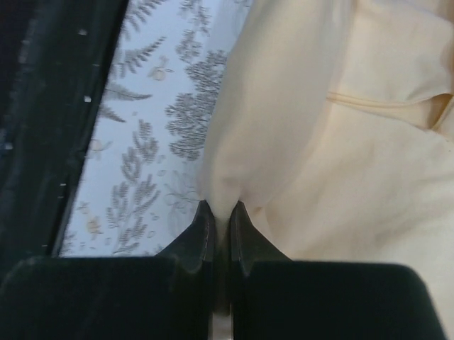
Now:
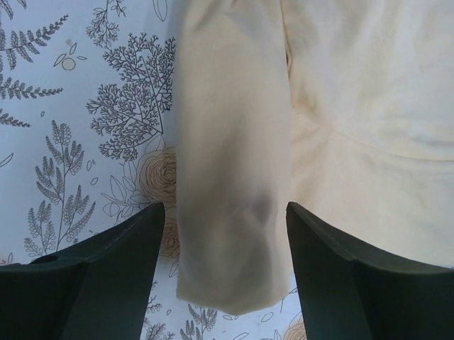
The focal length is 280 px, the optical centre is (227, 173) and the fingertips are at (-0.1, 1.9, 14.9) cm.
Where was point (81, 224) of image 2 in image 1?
[146, 206]
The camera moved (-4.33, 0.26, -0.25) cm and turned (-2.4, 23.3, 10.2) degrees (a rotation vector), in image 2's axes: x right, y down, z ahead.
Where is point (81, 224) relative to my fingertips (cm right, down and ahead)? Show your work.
Same point in image 1: (146, 206)
Lens distortion: small
Without the rotation = (146, 206) rotated by (2.4, -23.3, -10.2) degrees = (7, 229)
Parallax in x = 7 - 81 = -74 px
Pixels from centre = 7 - 227 = -220 px
Depth = (focal length * move right - pixels from centre * move ahead) / parallax = (280 * (-4.33) - (-220) * (-0.25)) / (-74) = (-1212.4 - 55) / (-74) = -1267.4 / (-74) = 17.1 cm
Right of the camera = (x - centre x) * depth / focal length = (81 - 227) * 17.1 / 280 = -8.9 cm
Down from the camera = (y - centre y) * depth / focal length = (224 - 173) * 17.1 / 280 = 3.1 cm
From the fingertips = (right, down, depth) - fingertips = (-8.9, 3.1, 17.1) - (-0.1, 1.9, 14.9) = (-8.8, 1.2, 2.2) cm
Between the fingers? no
